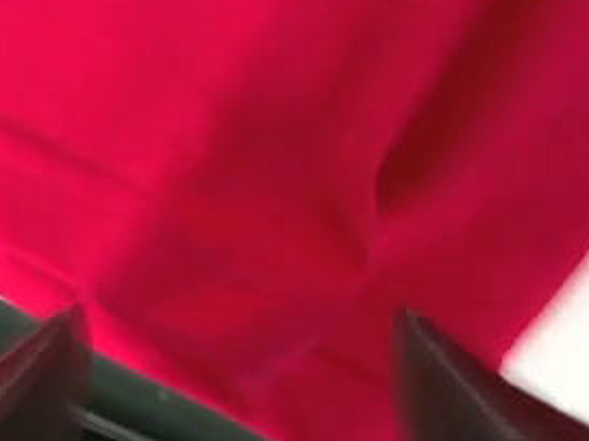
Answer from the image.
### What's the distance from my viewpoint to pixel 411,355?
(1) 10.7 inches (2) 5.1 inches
2

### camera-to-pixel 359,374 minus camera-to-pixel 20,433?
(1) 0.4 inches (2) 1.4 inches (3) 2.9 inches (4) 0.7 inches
3

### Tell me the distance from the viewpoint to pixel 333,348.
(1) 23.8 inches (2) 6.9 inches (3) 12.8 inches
2

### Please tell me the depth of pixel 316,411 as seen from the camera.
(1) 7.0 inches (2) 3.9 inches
1

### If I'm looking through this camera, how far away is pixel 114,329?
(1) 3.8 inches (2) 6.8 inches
2

